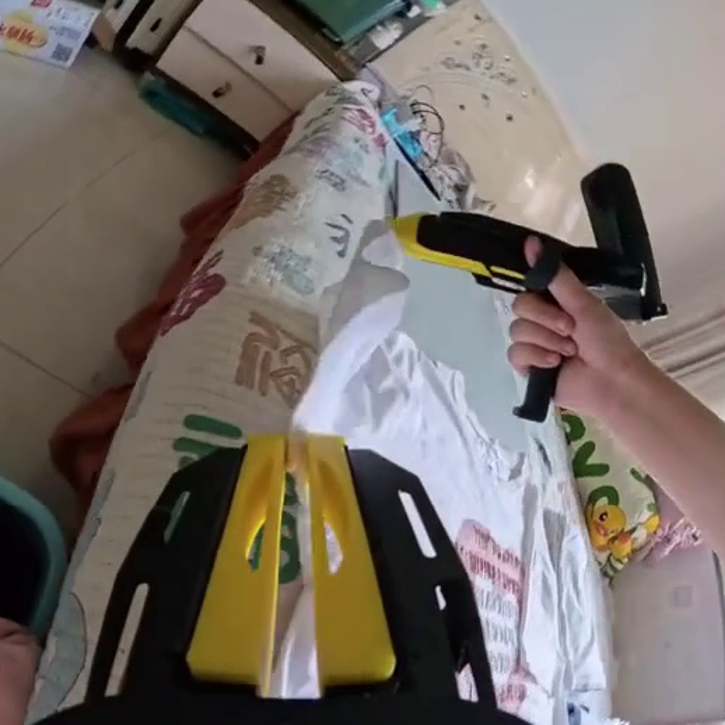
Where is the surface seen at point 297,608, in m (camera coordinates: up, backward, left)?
(-0.156, -0.217, 0.038)

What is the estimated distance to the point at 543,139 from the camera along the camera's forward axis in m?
1.797

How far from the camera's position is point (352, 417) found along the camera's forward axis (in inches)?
13.95

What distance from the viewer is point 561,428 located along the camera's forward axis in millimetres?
1525

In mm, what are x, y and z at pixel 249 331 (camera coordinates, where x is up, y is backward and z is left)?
(30, -344, 100)

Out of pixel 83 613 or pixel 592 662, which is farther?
pixel 592 662

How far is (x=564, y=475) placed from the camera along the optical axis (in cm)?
122.6

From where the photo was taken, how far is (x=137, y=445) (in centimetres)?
24.4

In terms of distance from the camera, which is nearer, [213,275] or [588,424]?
[213,275]

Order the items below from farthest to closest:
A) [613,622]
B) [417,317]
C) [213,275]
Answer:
[613,622]
[417,317]
[213,275]

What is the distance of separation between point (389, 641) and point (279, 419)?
0.252 m

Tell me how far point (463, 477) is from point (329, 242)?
1.178ft

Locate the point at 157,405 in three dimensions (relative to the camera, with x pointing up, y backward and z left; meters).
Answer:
(-0.029, -0.269, 0.154)

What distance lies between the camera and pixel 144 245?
920 mm

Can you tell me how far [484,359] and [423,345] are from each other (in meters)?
0.315

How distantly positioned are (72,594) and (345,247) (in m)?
0.525

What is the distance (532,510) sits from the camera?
25.44 inches

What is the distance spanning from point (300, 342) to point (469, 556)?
0.305 metres

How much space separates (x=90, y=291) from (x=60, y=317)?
10.1cm

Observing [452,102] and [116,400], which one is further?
[452,102]

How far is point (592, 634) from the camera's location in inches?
27.97

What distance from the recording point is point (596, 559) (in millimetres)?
1454

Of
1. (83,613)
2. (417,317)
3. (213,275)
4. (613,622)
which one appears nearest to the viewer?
(83,613)
